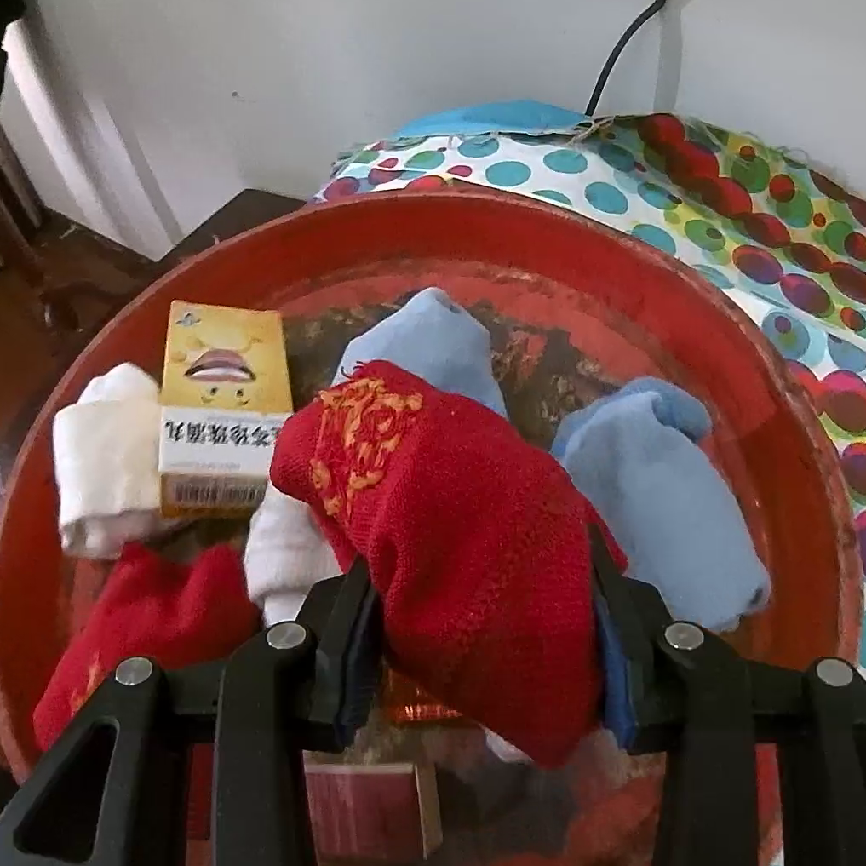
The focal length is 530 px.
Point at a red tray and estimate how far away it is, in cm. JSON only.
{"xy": [580, 306], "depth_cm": 23.6}
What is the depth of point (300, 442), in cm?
10.8
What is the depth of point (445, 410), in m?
0.103
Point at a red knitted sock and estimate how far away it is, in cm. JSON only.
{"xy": [467, 522], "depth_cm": 9.0}
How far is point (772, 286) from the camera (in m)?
0.238
